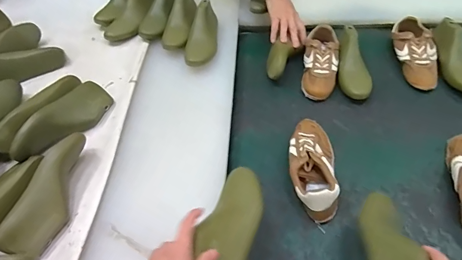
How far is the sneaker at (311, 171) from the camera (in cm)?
67.1
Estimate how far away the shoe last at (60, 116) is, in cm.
70.7
